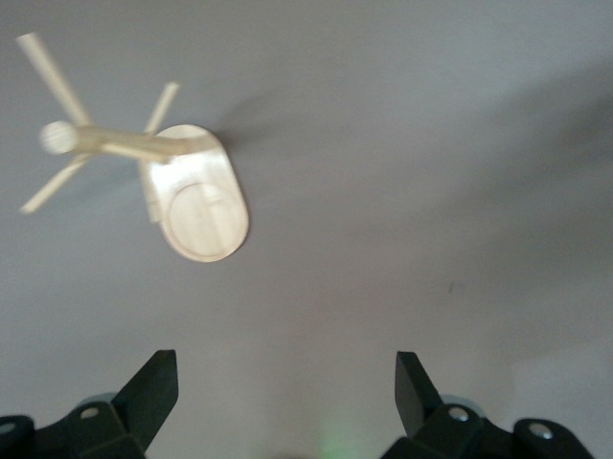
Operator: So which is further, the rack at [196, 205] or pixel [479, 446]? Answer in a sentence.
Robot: As for the rack at [196, 205] and pixel [479, 446], the farther away is the rack at [196, 205].
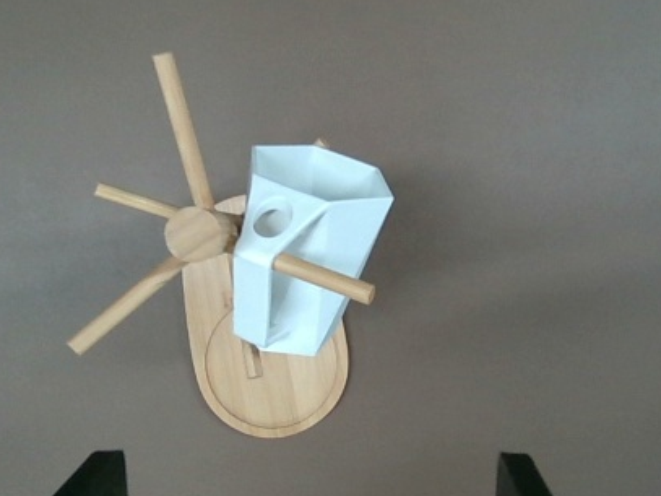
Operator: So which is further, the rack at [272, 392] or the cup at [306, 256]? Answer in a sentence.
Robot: As for the rack at [272, 392] and the cup at [306, 256], the farther away is the rack.
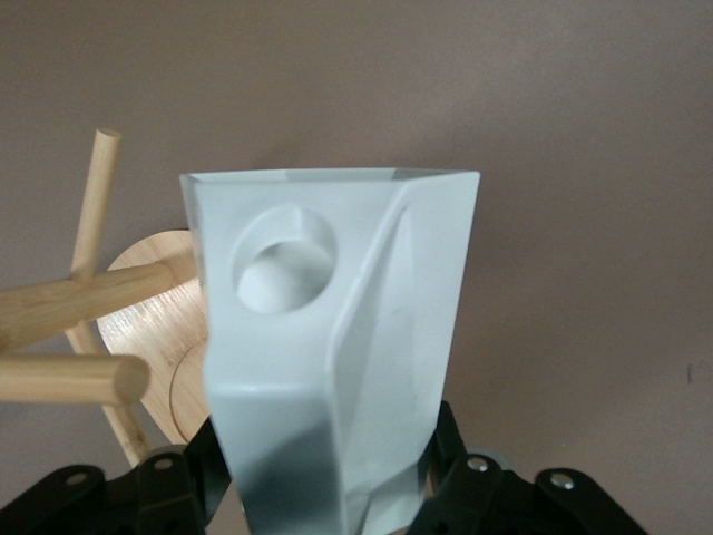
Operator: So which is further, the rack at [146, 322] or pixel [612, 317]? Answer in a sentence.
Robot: As for the rack at [146, 322] and pixel [612, 317], the farther away is pixel [612, 317].
